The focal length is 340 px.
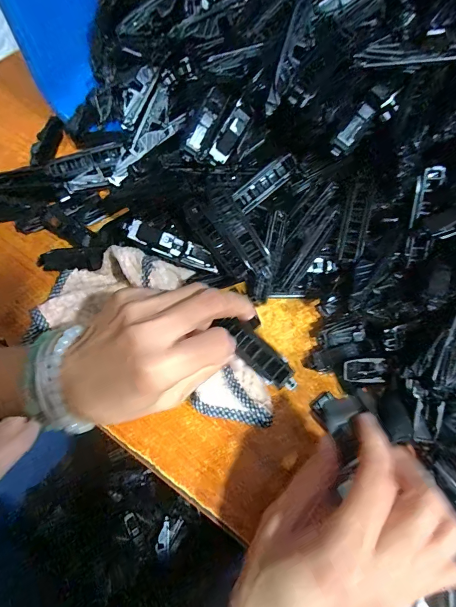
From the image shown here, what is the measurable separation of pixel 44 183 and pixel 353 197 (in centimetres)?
28.7

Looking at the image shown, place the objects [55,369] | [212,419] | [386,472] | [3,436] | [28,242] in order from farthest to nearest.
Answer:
[3,436]
[28,242]
[212,419]
[55,369]
[386,472]

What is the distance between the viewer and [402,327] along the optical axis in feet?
0.83

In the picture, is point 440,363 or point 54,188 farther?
point 54,188

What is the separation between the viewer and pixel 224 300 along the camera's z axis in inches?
7.59

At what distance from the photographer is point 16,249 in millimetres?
322

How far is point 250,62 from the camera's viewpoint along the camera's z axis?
25.8cm

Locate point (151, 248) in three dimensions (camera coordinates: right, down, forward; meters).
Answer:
(-0.059, -0.042, 0.266)

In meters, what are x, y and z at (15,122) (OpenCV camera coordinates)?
(-0.242, -0.205, 0.390)

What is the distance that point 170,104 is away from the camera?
0.33 metres

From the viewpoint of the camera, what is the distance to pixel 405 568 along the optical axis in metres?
0.15

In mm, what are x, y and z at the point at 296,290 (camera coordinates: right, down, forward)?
(60, -11, 303)

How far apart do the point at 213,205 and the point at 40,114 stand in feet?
0.87

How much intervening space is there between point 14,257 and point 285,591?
1.073ft

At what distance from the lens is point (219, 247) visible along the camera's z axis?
0.28 m

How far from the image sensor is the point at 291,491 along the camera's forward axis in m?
0.19

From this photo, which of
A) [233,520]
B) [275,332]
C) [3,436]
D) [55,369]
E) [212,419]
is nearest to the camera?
[55,369]

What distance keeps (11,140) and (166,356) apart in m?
0.36

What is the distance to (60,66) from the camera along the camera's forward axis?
1.482 ft

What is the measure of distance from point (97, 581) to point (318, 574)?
0.58 metres

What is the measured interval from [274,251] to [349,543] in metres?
0.20

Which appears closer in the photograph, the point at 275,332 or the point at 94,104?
the point at 275,332

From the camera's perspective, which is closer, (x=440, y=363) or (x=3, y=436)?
(x=440, y=363)
